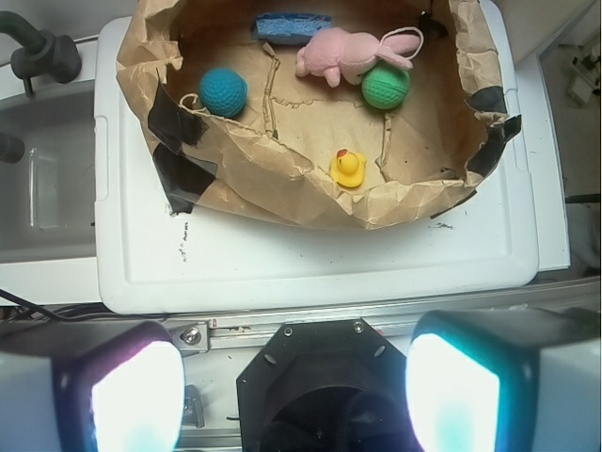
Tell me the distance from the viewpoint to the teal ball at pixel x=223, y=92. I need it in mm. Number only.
254
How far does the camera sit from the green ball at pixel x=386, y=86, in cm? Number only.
25.1
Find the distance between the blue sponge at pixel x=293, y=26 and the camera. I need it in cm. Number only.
26.9
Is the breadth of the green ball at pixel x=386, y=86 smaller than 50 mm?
yes
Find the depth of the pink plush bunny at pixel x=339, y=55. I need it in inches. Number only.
9.9
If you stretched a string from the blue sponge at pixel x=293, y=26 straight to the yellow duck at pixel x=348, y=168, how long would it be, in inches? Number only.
5.4
